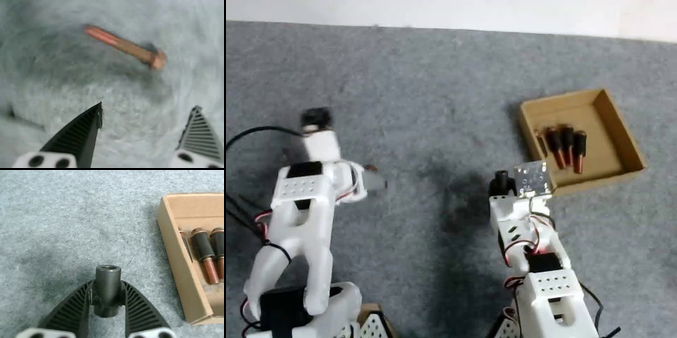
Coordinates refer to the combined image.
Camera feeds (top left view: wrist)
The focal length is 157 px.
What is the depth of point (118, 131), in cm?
15.8
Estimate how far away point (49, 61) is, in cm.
15.0
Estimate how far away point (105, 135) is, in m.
0.159
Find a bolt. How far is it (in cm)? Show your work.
Position in the image: (124, 46)
Edge pixels: (90, 36), (166, 62)
Size in the image = √((166 - 90)² + (62 - 36)²) = 80 px
Real size ≈ 7.5 cm
Depth = focal length · real size / size in the image = 157 · 7.5 / 80 = 14.7 cm
